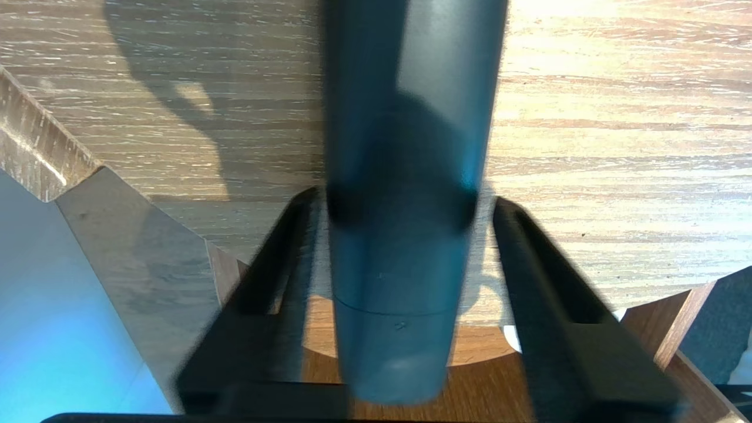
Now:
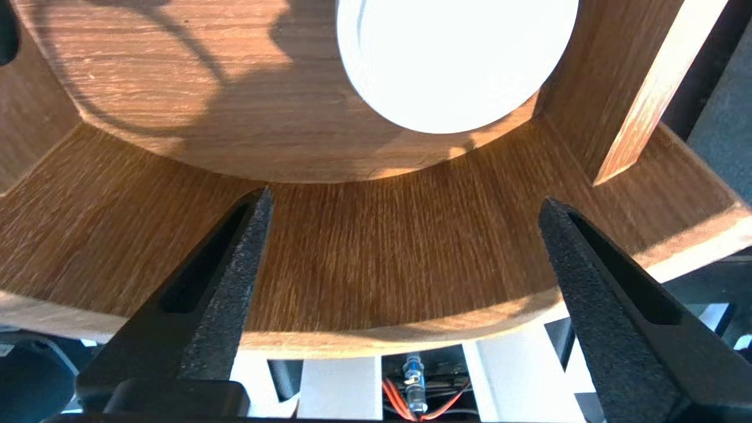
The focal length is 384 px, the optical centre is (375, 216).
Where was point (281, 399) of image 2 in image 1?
out of view
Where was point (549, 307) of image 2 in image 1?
out of view
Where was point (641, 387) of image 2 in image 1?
on the gripper
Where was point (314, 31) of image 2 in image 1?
hidden
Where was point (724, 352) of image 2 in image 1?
on the gripper
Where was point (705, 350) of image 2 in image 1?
on the gripper
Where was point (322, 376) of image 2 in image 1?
out of view
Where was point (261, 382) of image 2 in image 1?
out of view
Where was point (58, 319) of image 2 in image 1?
out of view
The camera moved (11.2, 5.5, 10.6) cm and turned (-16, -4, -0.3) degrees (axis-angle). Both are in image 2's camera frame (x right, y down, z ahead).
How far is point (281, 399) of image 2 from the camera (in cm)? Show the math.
Match in image 1: out of view, so can't triangulate
Depth by eye ≈ 35.5 cm
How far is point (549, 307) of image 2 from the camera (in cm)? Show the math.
Match in image 1: out of view, so can't triangulate
Depth by eye ≈ 14.9 cm
